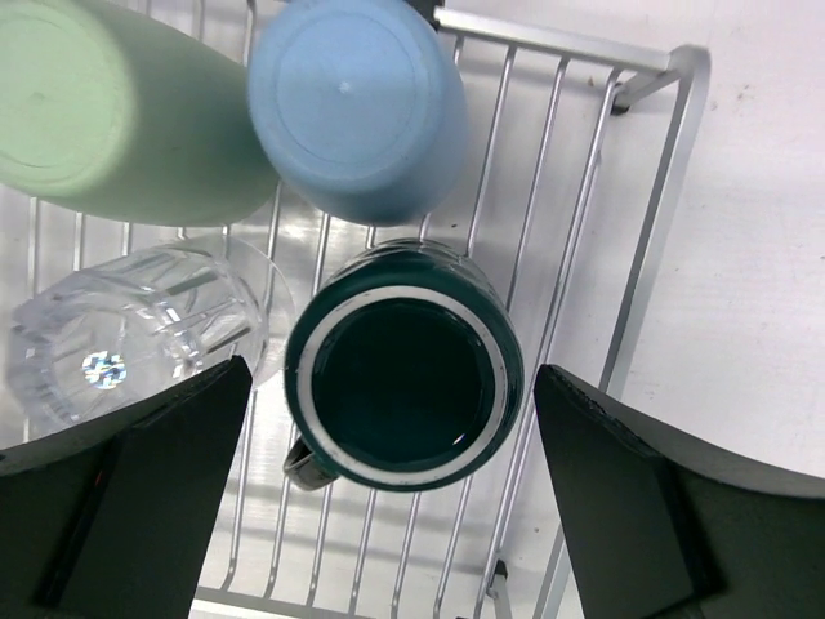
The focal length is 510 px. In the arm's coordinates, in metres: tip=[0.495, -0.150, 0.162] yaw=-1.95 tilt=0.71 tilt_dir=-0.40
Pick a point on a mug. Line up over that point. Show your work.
Mug: at (405, 368)
Where the gripper would land: (392, 358)
Gap right in the image ≈ 0.005 m
Gap up in the image ≈ -0.004 m
Image right, in the arm's axes = (cos(yaw), sin(yaw)) = (cos(-1.95), sin(-1.95)) = (-0.370, -0.929)
Image up, in the arm's axes = (-sin(yaw), cos(yaw)) = (0.929, -0.370)
Move = gap right × image right + gap up × image up = 0.005 × (-0.370, -0.929) + (-0.004) × (0.929, -0.370) = (-0.006, -0.003) m
Goal = tip + move = (0.495, -0.150) + (-0.006, -0.003) = (0.489, -0.153) m
Distance to move = √((-0.006)² + (-0.003)²) = 0.007 m
Lined up before the move (within 0.02 m)? 0.007 < 0.02, so yes
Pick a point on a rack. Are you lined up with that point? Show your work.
Rack: at (248, 568)
Where the gripper would land: (392, 358)
Gap right in the image ≈ -0.099 m
Gap up in the image ≈ -0.183 m
Image right, in the arm's axes = (cos(yaw), sin(yaw)) = (cos(-1.95), sin(-1.95)) = (-0.370, -0.929)
Image up, in the arm's axes = (-sin(yaw), cos(yaw)) = (0.929, -0.370)
Move = gap right × image right + gap up × image up = -0.099 × (-0.370, -0.929) + (-0.183) × (0.929, -0.370) = (-0.133, 0.160) m
Goal = tip + move = (0.495, -0.150) + (-0.133, 0.160) = (0.362, 0.010) m
Distance to move = √((-0.133)² + 0.160²) = 0.208 m
Lined up (within 0.02 m)? 0.208 ≥ 0.02, so no
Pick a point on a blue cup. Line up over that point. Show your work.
Blue cup: at (359, 103)
Where the gripper would land: (392, 358)
Gap right in the image ≈ -0.009 m
Gap up in the image ≈ 0.073 m
Image right, in the arm's axes = (cos(yaw), sin(yaw)) = (cos(-1.95), sin(-1.95)) = (-0.370, -0.929)
Image up, in the arm's axes = (-sin(yaw), cos(yaw)) = (0.929, -0.370)
Move = gap right × image right + gap up × image up = -0.009 × (-0.370, -0.929) + 0.073 × (0.929, -0.370) = (0.071, -0.019) m
Goal = tip + move = (0.495, -0.150) + (0.071, -0.019) = (0.566, -0.169) m
Distance to move = √(0.071² + (-0.019)²) = 0.073 m
Lined up before the move (within 0.02 m)? 0.073 ≥ 0.02, so no
